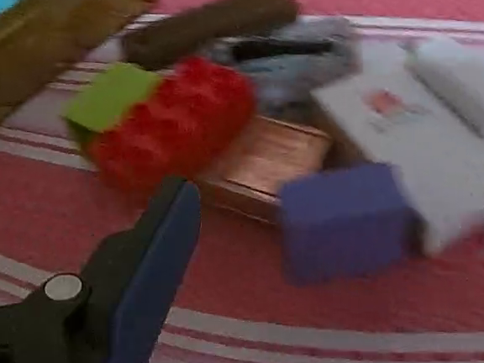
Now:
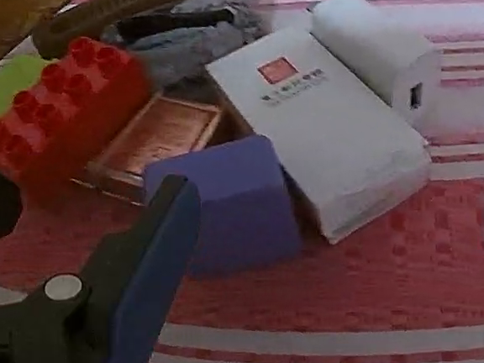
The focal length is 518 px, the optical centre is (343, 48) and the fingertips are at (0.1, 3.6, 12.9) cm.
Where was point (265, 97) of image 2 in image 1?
[375, 126]
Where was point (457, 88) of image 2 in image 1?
out of view
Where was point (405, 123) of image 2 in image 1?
out of view
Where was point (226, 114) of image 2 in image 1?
[336, 139]
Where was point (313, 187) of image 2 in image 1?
[428, 210]
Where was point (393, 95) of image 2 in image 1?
out of view
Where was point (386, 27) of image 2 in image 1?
[479, 70]
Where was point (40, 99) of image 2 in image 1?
[156, 113]
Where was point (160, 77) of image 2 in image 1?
[265, 99]
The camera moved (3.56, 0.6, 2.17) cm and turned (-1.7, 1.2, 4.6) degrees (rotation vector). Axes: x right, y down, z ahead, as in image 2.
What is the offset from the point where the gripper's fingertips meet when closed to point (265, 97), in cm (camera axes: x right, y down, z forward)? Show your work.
Same point in image 1: (375, 126)
Lens distortion: small
With the camera's turn undone = (375, 126) rotated by (1.7, -1.2, -4.6) degrees = (370, 108)
Parallax in x = 370 - 265 = 105 px
Pixels from centre = 370 - 343 = 27 px
Depth = (focal length * move right - pixels from centre * move ahead) / parallax = (518 * 3.56 - 27 * 2.17) / 105 = (1844.08 - 58.59) / 105 = 1785.49 / 105 = 17.0 cm
Right of the camera = (x - centre x) * depth / focal length = (265 - 343) * 17.0 / 518 = -2.6 cm
Down from the camera = (y - centre y) * depth / focal length = (97 - 48) * 17.0 / 518 = 1.6 cm
Offset = (right, down, depth) - fingertips = (-2.6, 1.6, 17.0) - (0.1, 3.6, 12.9) = (-2.7, -2.0, 4.1) cm
Between the fingers? no
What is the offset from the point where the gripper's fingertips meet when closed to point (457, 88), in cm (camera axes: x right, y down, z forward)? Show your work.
Same point in image 1: out of view, so can't triangulate
Estimated depth ~ 20.3 cm
Right of the camera = (x - centre x) * depth / focal length = (457 - 343) * 20.3 / 518 = 4.5 cm
Down from the camera = (y - centre y) * depth / focal length = (88 - 48) * 20.3 / 518 = 1.6 cm
Offset = (right, down, depth) - fingertips = (4.5, 1.6, 20.3) - (0.1, 3.6, 12.9) = (4.4, -2.0, 7.4) cm
Between the fingers? no
